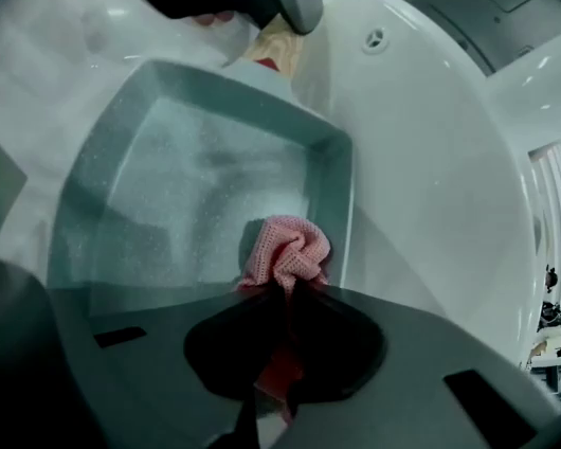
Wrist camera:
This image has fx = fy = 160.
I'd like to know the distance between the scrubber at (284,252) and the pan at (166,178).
~9.5 cm

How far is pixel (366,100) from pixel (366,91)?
Straight line: 0.8 cm.

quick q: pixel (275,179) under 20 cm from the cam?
Yes

